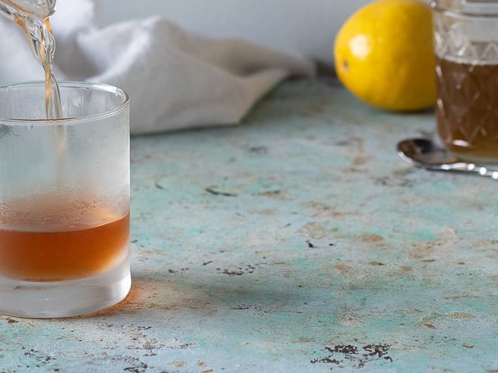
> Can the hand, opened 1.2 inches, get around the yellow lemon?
No
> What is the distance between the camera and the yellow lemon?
The yellow lemon sits about 35.3 inches away.
